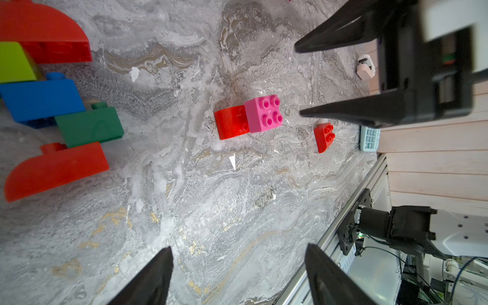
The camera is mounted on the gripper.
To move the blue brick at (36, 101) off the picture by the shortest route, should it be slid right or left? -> Left
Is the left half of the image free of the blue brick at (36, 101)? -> No
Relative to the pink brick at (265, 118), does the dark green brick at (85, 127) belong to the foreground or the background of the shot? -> The foreground
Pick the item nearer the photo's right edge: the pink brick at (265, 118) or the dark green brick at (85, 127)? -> The pink brick
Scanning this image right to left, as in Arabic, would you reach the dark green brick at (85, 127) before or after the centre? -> After
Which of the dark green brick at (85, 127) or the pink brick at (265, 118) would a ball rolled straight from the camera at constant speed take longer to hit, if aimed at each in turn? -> The pink brick
